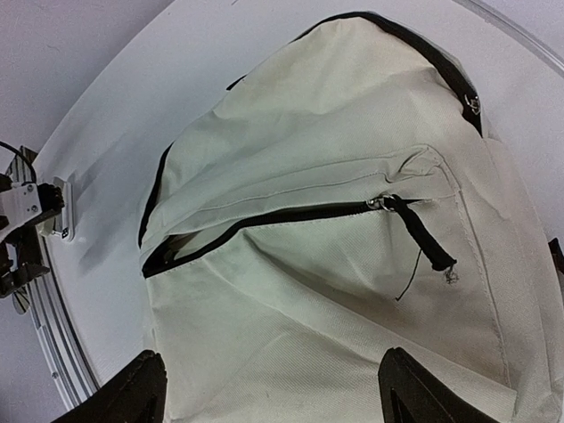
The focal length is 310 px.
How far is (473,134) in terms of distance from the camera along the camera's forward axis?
0.158 m

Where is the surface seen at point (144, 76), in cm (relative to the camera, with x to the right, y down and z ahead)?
(-22.0, -21.9, 42.9)

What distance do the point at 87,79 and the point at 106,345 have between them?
1.648ft

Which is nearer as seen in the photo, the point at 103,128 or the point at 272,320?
the point at 272,320

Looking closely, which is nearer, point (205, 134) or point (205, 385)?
point (205, 385)

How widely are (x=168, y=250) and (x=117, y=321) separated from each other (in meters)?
0.196

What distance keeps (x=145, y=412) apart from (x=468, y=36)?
43.2cm

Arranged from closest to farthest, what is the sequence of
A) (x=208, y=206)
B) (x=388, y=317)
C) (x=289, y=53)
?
(x=388, y=317)
(x=208, y=206)
(x=289, y=53)

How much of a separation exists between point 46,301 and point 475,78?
2.175 feet

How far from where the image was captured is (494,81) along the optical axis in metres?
0.259

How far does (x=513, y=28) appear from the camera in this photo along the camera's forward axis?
10.34 inches

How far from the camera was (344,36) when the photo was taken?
21.8 centimetres

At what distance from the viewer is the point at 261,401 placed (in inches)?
5.91

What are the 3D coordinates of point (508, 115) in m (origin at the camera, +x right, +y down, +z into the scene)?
(0.234, -0.099, 0.248)

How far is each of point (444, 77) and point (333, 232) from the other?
0.456ft

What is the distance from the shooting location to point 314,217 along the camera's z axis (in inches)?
6.50

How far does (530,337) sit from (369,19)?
242 millimetres

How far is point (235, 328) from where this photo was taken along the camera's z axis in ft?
0.618

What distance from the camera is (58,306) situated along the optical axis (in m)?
0.369

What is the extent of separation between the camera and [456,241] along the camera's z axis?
0.150m

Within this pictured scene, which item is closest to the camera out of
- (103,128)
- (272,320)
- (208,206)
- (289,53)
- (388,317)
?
(388,317)

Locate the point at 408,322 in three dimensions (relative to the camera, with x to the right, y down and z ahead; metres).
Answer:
(0.065, 0.057, 0.142)

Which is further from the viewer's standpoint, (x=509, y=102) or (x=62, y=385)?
(x=62, y=385)
